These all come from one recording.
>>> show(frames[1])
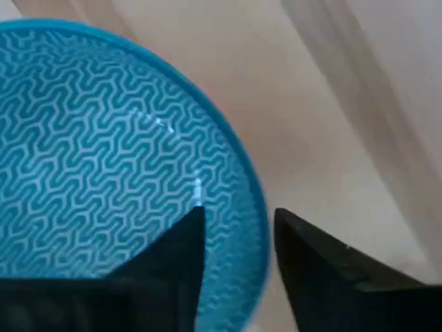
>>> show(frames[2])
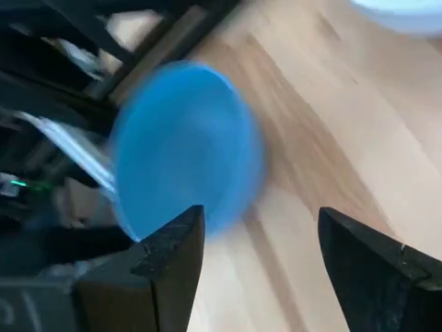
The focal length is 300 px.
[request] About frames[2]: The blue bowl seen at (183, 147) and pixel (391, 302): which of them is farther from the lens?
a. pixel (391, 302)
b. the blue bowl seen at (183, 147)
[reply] b. the blue bowl seen at (183, 147)
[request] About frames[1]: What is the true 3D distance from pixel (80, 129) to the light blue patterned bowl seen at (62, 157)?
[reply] 12 millimeters.
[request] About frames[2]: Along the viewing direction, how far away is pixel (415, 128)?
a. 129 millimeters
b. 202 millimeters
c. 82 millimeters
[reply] b. 202 millimeters
